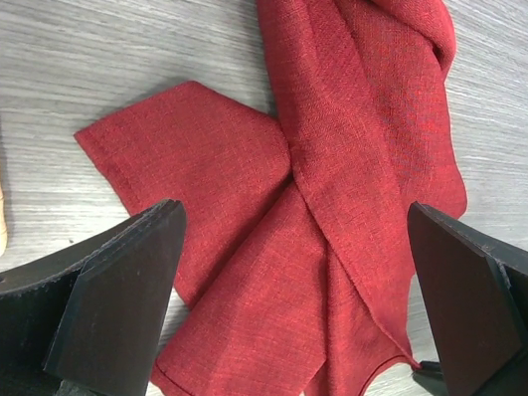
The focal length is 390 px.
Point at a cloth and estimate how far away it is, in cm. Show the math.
Position in the image: (295, 273)
Edges: (106, 177), (453, 152)
Size in pixels = √((453 - 106)² + (177 - 152)²) = 348 px
Actual size ≈ 22.2 cm
Distance = focal length × actual size / size in pixels = 390 × 22.2 / 348 = 24.9 cm
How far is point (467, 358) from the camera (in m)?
0.099
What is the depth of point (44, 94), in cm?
17.7
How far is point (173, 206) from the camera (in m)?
0.140
